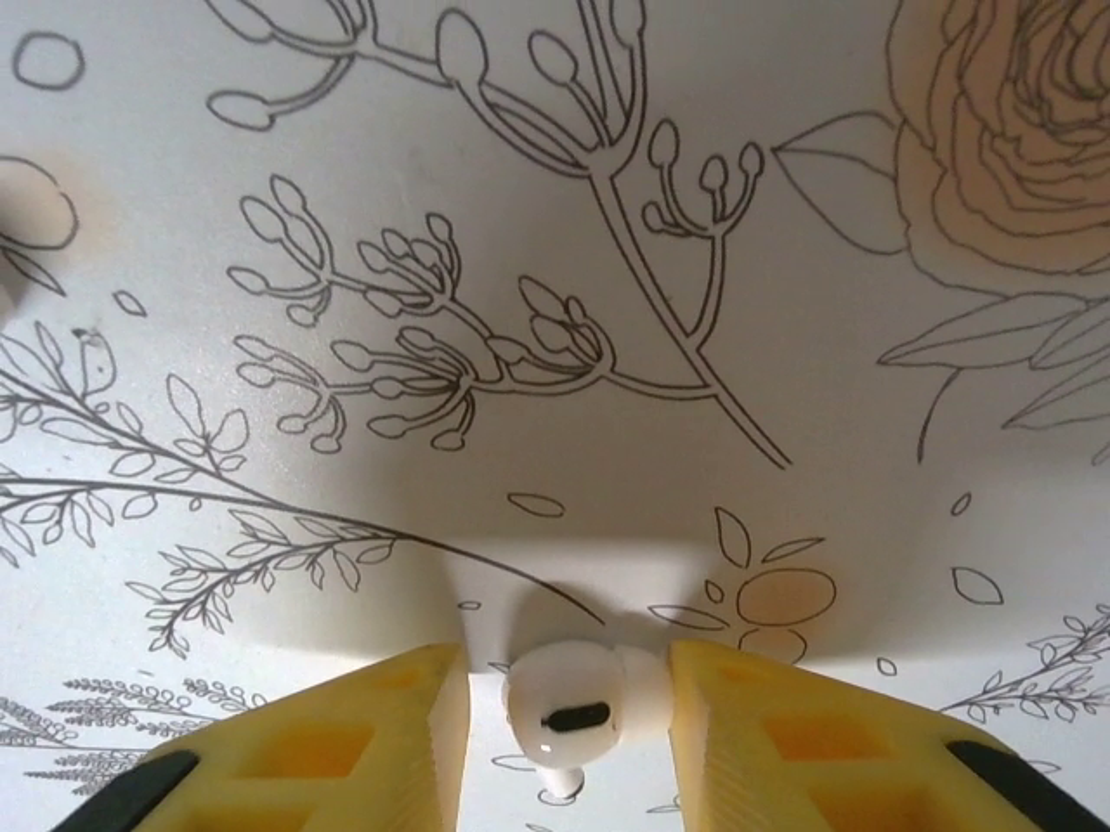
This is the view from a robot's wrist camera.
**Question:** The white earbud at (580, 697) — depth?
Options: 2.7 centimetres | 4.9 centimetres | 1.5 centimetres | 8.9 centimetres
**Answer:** 8.9 centimetres

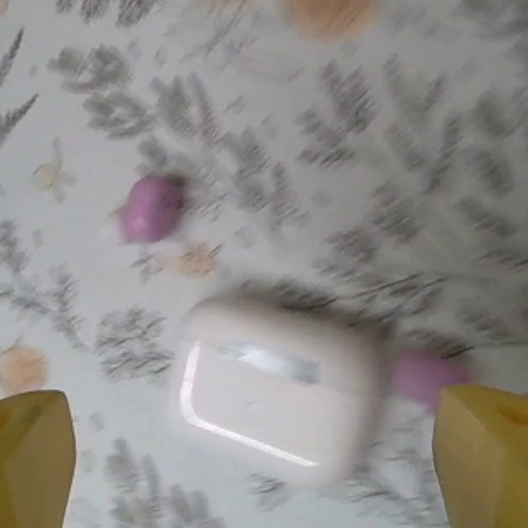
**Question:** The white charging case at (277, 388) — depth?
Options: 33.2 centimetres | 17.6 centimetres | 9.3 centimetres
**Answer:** 17.6 centimetres

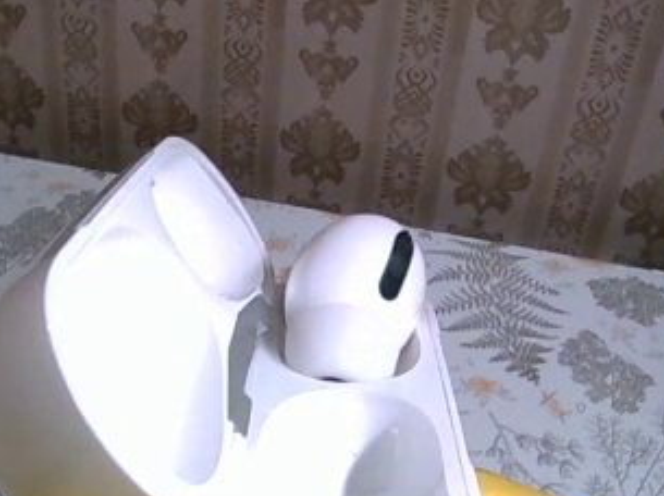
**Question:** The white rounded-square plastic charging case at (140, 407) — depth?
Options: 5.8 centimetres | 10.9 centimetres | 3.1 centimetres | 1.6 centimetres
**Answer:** 5.8 centimetres

